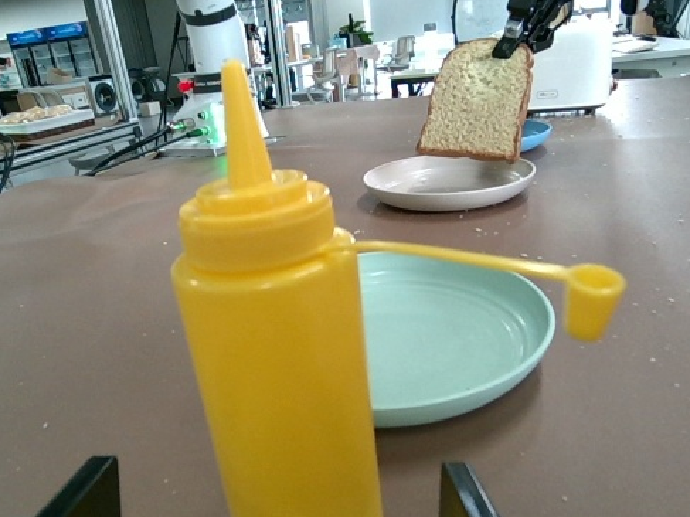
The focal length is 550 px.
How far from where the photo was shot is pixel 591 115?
1.066 metres

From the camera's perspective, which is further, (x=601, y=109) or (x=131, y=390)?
(x=601, y=109)

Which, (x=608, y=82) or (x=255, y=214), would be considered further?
(x=608, y=82)

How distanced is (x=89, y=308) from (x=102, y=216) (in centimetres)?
31.0

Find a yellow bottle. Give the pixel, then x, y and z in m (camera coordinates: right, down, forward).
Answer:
[282, 397], at (-0.015, 0.034, 0.131)

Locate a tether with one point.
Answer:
(592, 299)

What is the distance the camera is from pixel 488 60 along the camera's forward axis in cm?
65.6

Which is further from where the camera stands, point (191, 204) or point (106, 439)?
point (106, 439)

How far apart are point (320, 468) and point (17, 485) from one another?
20.2 centimetres

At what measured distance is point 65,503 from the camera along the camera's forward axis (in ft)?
0.390

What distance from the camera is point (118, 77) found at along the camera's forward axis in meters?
2.007

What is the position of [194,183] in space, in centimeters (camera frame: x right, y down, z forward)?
(-23.6, -11.8, 85.4)

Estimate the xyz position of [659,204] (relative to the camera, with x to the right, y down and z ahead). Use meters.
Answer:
(0.311, -0.053, 0.555)

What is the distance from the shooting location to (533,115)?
1.123m

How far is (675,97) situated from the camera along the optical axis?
1.182 metres

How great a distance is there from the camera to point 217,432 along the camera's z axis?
14.5cm

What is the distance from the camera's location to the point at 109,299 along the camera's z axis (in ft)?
1.510

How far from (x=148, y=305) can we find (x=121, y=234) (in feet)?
0.748

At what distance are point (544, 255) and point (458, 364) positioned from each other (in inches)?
7.54
